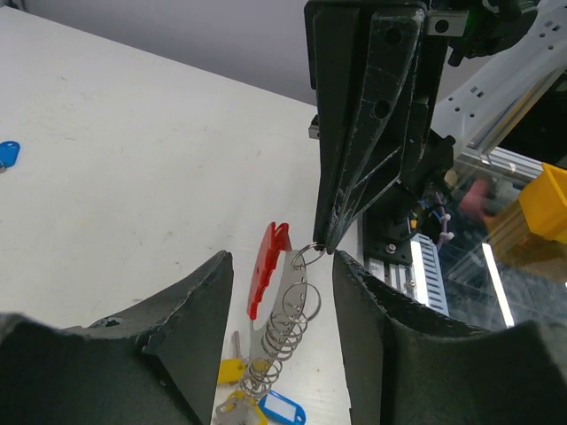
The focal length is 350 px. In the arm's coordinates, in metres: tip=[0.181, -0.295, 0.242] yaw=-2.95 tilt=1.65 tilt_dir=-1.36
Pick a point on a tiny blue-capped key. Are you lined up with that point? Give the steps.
Tiny blue-capped key: at (9, 148)
Going straight down, the gripper lands at: (224, 406)
Gap right in the image ≈ -0.299 m
Gap up in the image ≈ 0.258 m
Image right, in the arm's axes = (cos(yaw), sin(yaw)) = (cos(-2.95), sin(-2.95)) = (-0.982, -0.190)
Image up, in the arm's axes = (-sin(yaw), cos(yaw)) = (0.190, -0.982)
Move = gap right × image right + gap up × image up = -0.299 × (-0.982, -0.190) + 0.258 × (0.190, -0.982) = (0.343, -0.197) m
New position = tip + move = (0.181, -0.295) + (0.343, -0.197) = (0.524, -0.492) m
Distance to move = √(0.343² + (-0.197)²) = 0.396 m
Lined up (within 0.02 m)? 0.396 ≥ 0.02, so no
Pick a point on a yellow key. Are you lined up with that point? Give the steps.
Yellow key: at (231, 371)
Going straight down, the gripper lands at: (224, 406)
Gap right in the image ≈ 0.002 m
Gap up in the image ≈ 0.027 m
Image right, in the arm's axes = (cos(yaw), sin(yaw)) = (cos(-2.95), sin(-2.95)) = (-0.982, -0.190)
Image up, in the arm's axes = (-sin(yaw), cos(yaw)) = (0.190, -0.982)
Move = gap right × image right + gap up × image up = 0.002 × (-0.982, -0.190) + 0.027 × (0.190, -0.982) = (0.003, -0.027) m
New position = tip + move = (0.181, -0.295) + (0.003, -0.027) = (0.184, -0.322) m
Distance to move = √(0.003² + (-0.027)²) = 0.027 m
Lined up (within 0.02 m)? 0.027 ≥ 0.02, so no
